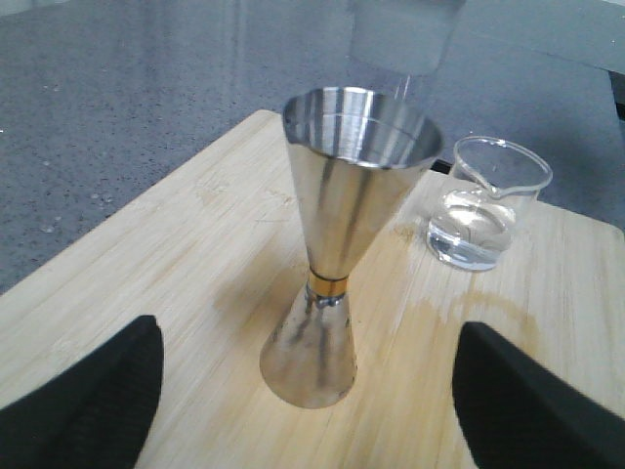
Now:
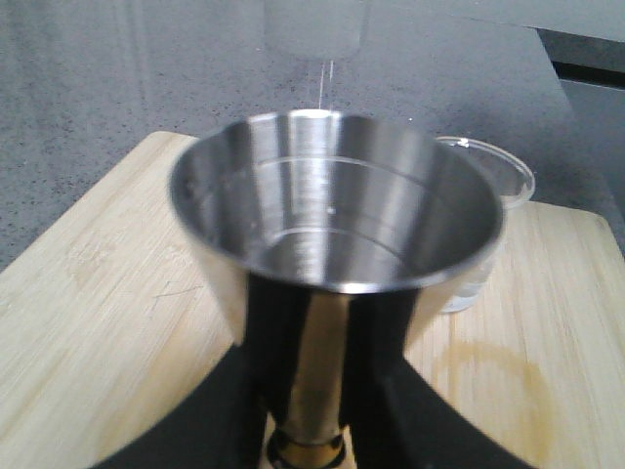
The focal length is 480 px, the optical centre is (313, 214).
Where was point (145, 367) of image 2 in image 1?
[247, 261]
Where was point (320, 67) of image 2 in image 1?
[398, 79]
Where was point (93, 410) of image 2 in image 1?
[213, 278]
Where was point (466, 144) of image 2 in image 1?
[503, 144]
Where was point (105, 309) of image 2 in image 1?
[222, 221]
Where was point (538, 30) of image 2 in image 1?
[610, 73]
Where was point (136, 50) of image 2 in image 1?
[246, 44]
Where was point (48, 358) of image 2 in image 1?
[184, 243]
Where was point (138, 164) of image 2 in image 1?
[247, 131]
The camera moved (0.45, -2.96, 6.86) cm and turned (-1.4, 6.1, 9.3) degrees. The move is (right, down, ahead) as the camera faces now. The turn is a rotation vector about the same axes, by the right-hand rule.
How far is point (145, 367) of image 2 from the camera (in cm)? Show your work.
Match in image 1: (247, 261)
Lens distortion: small
Without the rotation = (247, 261) rotated by (1.4, -6.1, -9.3) degrees = (202, 264)
Parallax in y = 264 - 367 = -103 px
Pixels from centre = 264 - 214 = 50 px
Depth = (focal length * move down - pixels from centre * move ahead) / parallax = (480 * (-2.96) - 50 * 6.86) / (-103) = (-1420.8 - 343) / (-103) = -1763.8 / (-103) = 17.1 cm
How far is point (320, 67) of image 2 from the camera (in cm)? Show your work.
Match in image 1: (398, 79)
Lens distortion: small
Without the rotation = (398, 79) rotated by (1.4, -6.1, -9.3) degrees = (323, 60)
Parallax in y = 60 - 67 = -7 px, too small to triangulate
Depth by eye: about 47.0 cm
